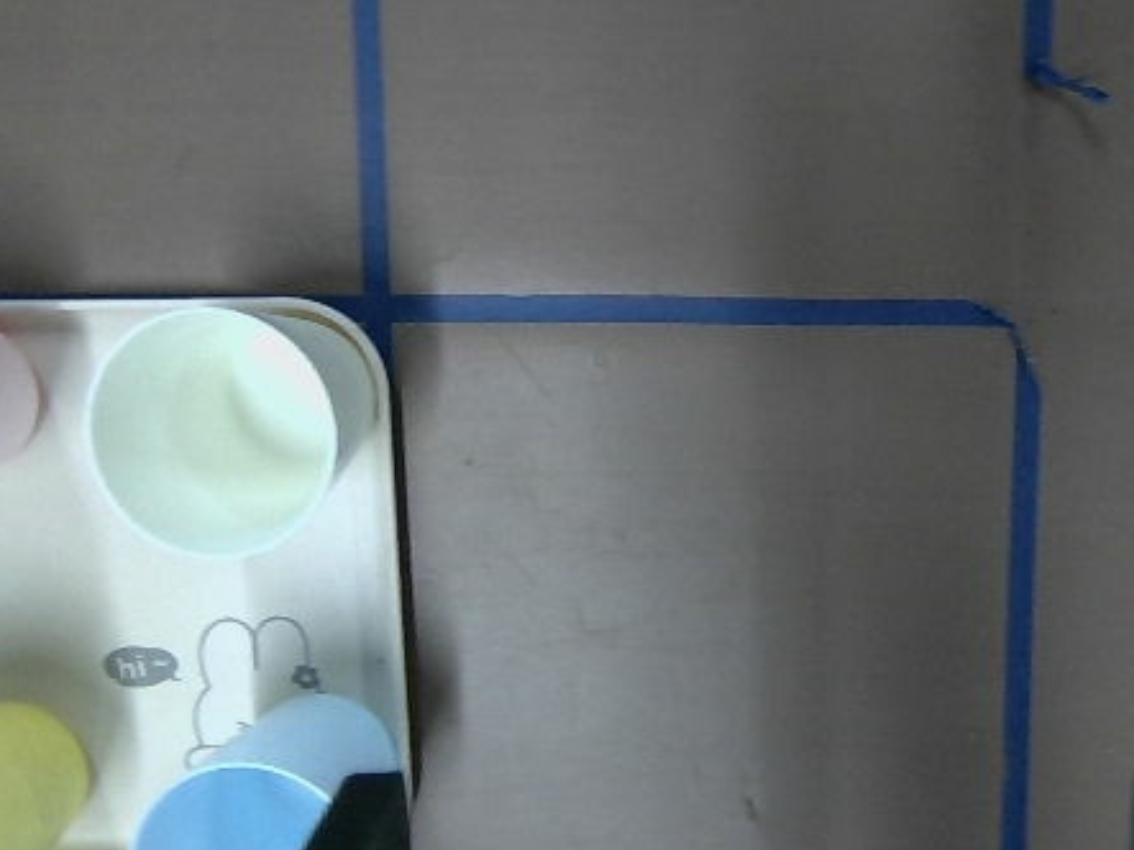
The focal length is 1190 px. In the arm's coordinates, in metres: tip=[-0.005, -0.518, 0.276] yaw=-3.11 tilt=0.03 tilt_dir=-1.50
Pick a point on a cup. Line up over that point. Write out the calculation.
Cup: at (218, 838)
Spot straight below the gripper: (730, 460)
Gap right in the image ≈ -0.185 m
Gap up in the image ≈ -0.125 m
Image right, in the arm's axes = (cos(yaw), sin(yaw)) = (cos(-3.11), sin(-3.11)) = (-1.000, -0.032)
Image up, in the arm's axes = (-sin(yaw), cos(yaw)) = (0.032, -1.000)
Move = gap right * image right + gap up * image up = -0.185 * (-1.000, -0.032) + (-0.125) * (0.032, -1.000) = (0.181, 0.131) m
New position = tip + move = (-0.005, -0.518) + (0.181, 0.131) = (0.176, -0.387) m
Distance to move = sqrt(0.181^2 + 0.131^2) = 0.223 m
Already lined up (within 0.02 m)? 0.223 >= 0.02, so no
